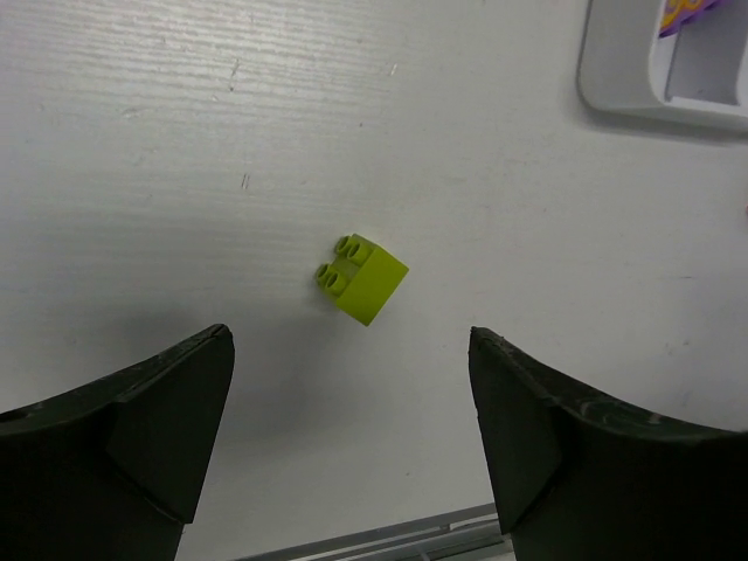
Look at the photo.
1. Quick check: fingertips to the yellow-green lego, along the approach axis, how far?
[A] 5cm
[B] 9cm
[C] 2cm
[D] 18cm
[A]
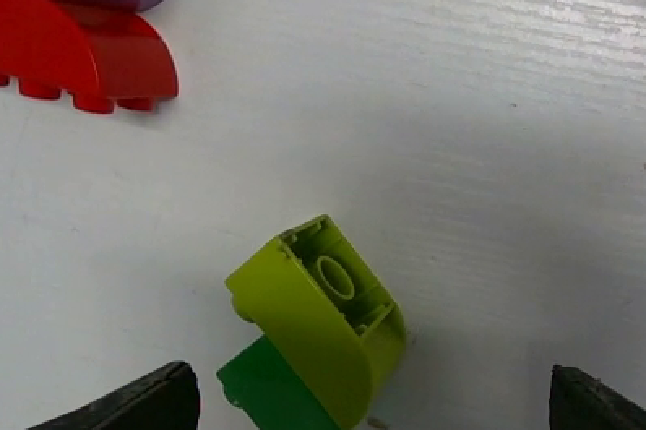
2. Quick check: fingertips to the red lego at (98, 54), along the approach axis, how far?
[A] 12cm
[B] 5cm
[C] 8cm
[D] 4cm
[B]
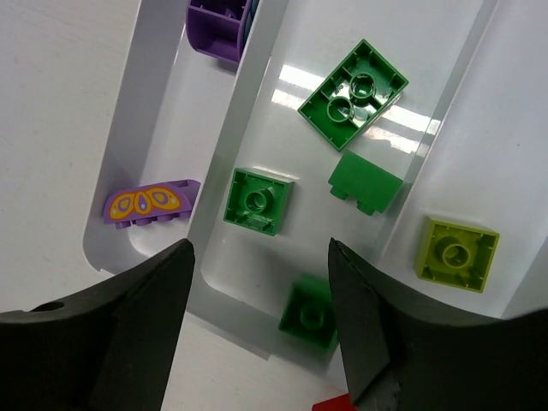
3. Quick check: fingertips to the white tray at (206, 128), along the approach axis, how far?
[A] 3cm
[B] 6cm
[C] 4cm
[D] 10cm
[D]
